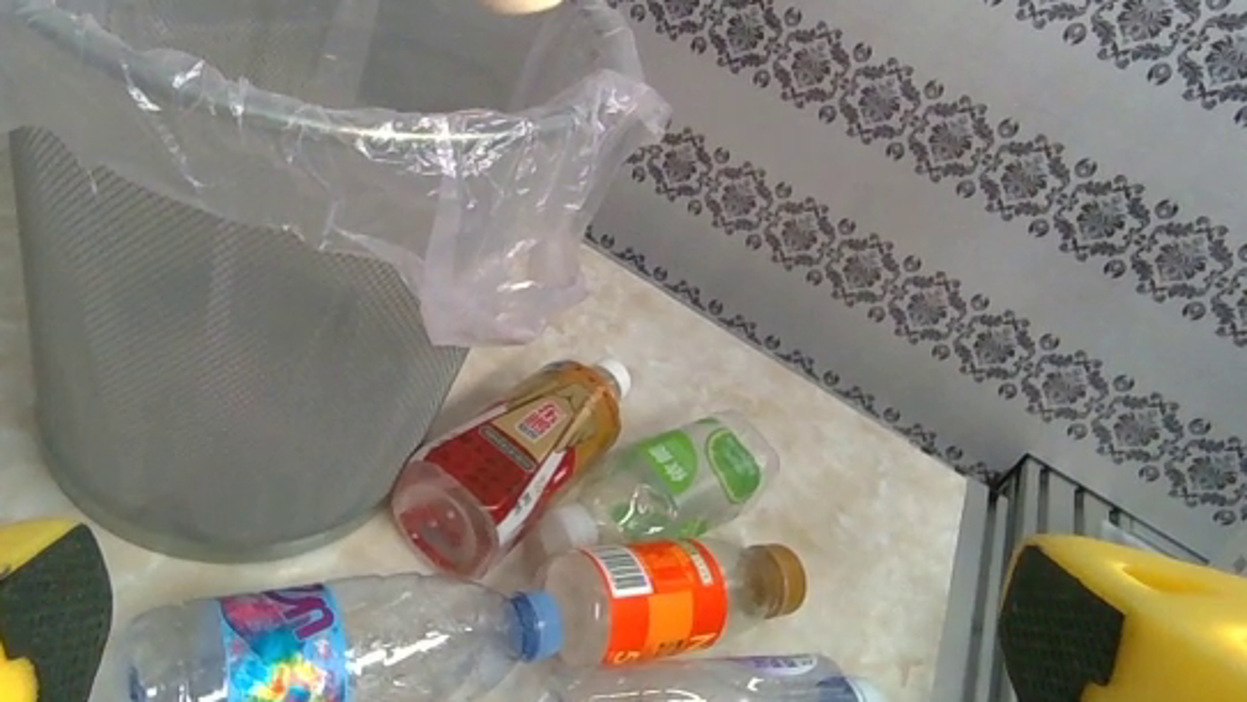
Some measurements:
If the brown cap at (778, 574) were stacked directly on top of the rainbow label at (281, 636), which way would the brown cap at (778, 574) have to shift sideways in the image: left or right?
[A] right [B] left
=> B
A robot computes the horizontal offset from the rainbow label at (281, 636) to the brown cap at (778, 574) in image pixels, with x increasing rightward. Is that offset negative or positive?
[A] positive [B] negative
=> A
